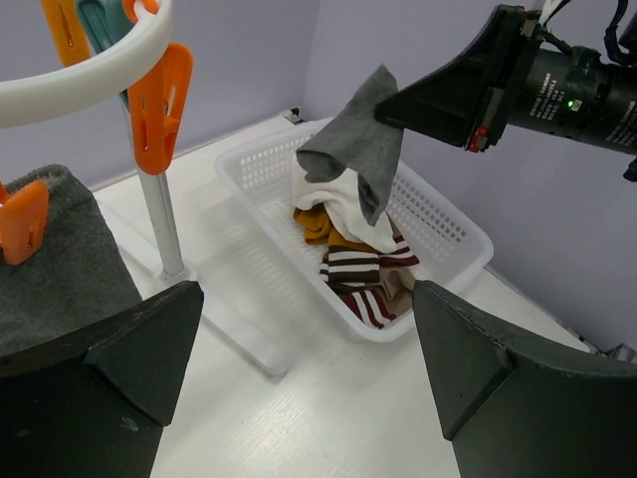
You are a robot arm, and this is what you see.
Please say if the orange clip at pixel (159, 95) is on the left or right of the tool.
Left.
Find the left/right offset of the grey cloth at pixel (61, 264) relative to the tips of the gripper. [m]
Left: 0.10m.
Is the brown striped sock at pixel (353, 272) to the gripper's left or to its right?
Right.
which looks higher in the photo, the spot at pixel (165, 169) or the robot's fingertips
The spot at pixel (165, 169).
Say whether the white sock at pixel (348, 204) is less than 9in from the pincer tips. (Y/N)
N.
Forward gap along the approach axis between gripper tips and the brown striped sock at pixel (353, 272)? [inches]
Approximately 10in.
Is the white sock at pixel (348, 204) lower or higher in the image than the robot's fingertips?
Higher.
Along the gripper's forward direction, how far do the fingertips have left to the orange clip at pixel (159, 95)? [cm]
Approximately 7cm.
